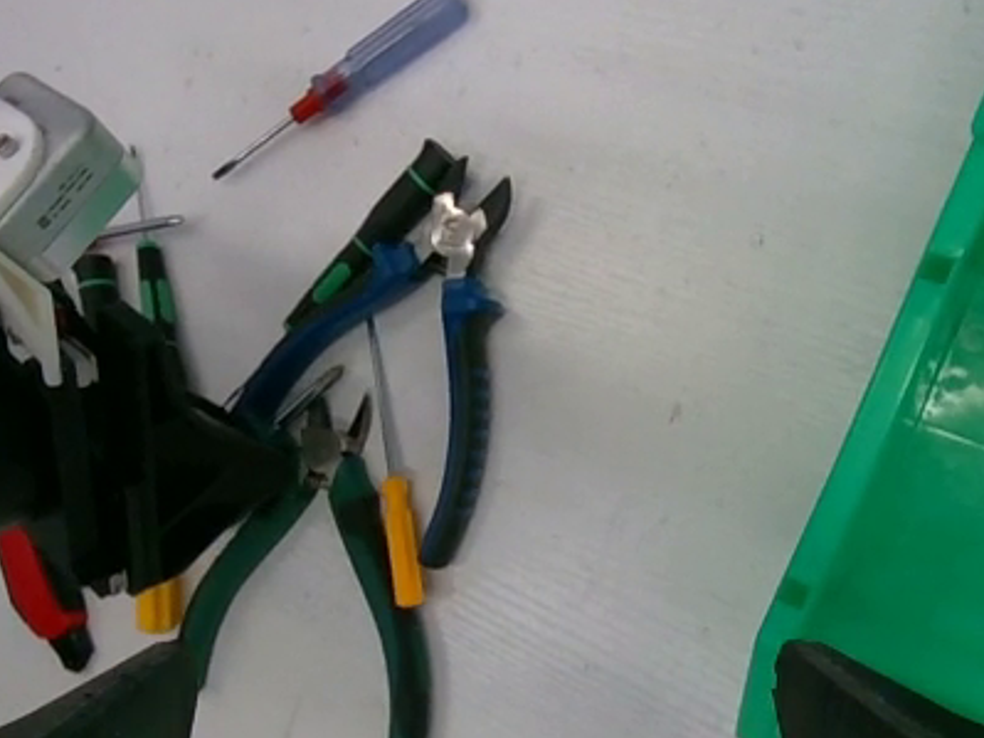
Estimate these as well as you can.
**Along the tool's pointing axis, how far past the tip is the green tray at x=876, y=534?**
Roughly 0.119 m

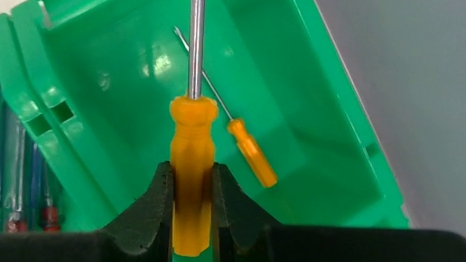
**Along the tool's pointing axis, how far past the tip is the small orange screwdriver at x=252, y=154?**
Roughly 0.053 m

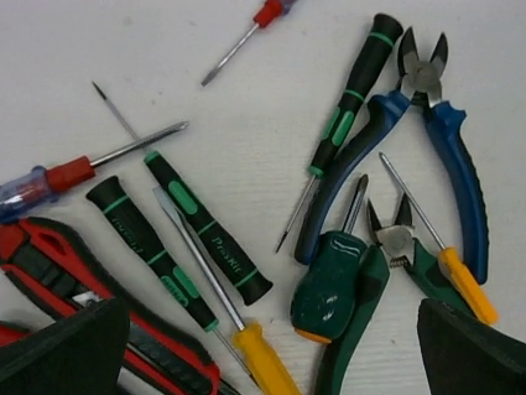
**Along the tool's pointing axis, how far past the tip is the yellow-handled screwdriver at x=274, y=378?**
Roughly 0.034 m

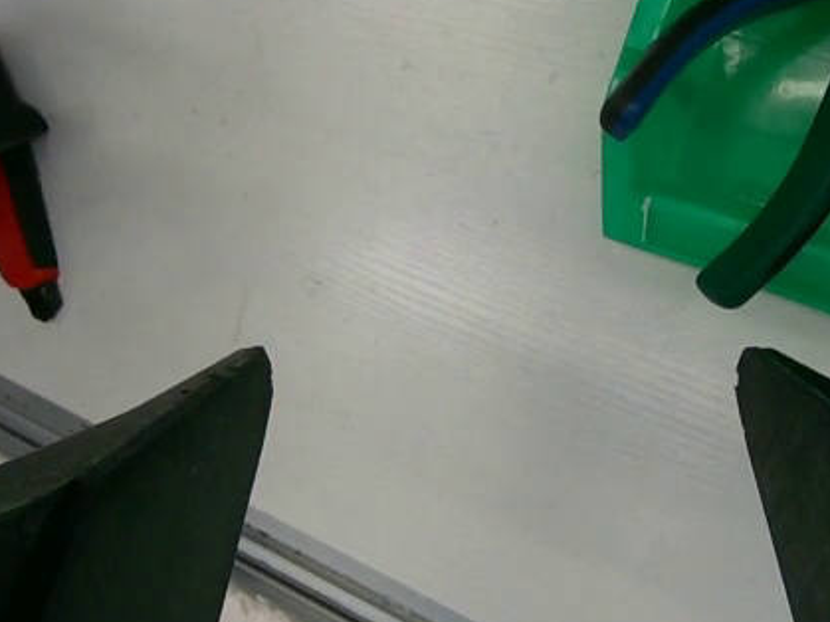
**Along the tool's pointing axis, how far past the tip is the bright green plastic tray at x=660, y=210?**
Roughly 0.091 m

